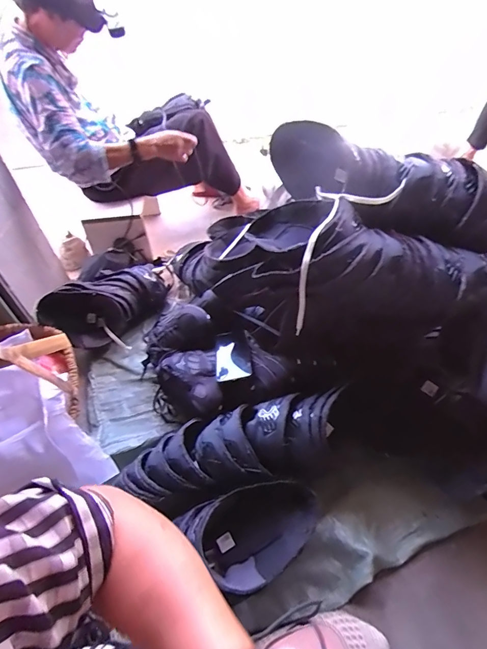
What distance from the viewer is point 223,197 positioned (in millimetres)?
1715

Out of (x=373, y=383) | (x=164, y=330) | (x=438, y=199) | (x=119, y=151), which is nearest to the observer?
(x=438, y=199)

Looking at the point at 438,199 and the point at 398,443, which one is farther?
the point at 398,443

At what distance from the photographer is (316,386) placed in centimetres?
84.1

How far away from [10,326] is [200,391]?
19.60 inches

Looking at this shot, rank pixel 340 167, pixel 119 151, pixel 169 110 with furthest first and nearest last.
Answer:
pixel 169 110, pixel 119 151, pixel 340 167

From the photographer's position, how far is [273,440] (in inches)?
28.66

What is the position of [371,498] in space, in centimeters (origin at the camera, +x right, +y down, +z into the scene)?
(26.9, 36.7, 80.0)

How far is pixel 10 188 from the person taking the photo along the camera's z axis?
1012 millimetres

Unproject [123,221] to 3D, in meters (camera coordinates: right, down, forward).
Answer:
(-0.417, -0.357, 1.321)

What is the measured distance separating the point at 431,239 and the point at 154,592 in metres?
0.698

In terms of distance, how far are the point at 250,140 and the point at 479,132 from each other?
4.378ft

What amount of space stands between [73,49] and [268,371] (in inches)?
42.73

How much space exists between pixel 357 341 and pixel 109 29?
1.102m

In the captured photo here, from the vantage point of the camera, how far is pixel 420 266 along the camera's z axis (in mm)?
663

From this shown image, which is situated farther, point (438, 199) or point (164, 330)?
point (164, 330)

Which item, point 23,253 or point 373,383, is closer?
point 373,383

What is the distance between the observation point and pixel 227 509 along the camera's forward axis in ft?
2.251

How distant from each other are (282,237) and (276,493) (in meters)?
0.509

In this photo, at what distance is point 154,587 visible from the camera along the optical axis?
0.267m

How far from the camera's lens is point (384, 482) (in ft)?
2.634

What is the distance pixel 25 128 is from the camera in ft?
3.642

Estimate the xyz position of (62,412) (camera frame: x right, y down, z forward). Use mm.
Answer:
(-378, 184, 794)
